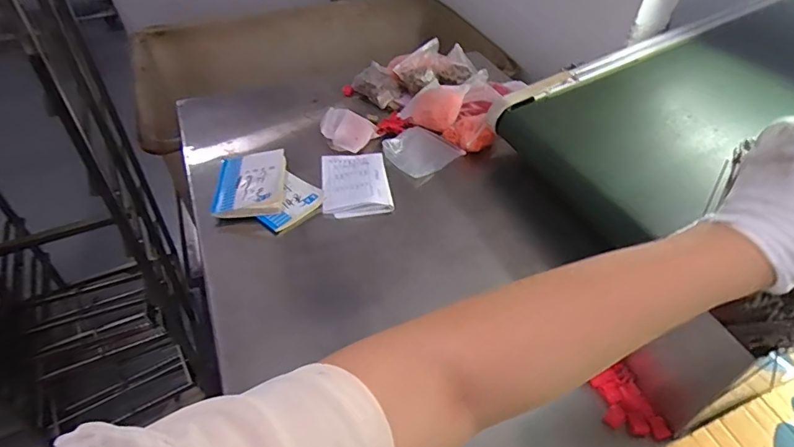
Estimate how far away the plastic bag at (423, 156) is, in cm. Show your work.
Edges: (382, 142), (465, 153)
Physical size ≈ 18.3 cm
Size in pixels = √((465 - 382)² + (153 - 142)²) = 84 px
Focal length ≈ 480 px
Distance from the camera = focal length × physical size / size in pixels = 480 × 18.3 / 84 = 104.6 cm
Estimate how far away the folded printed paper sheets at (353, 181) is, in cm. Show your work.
Edges: (321, 186), (389, 186)
Physical size ≈ 13.8 cm
Size in pixels = 389 - 321 = 68 px
Distance from the camera = focal length × physical size / size in pixels = 480 × 13.8 / 68 = 97.4 cm
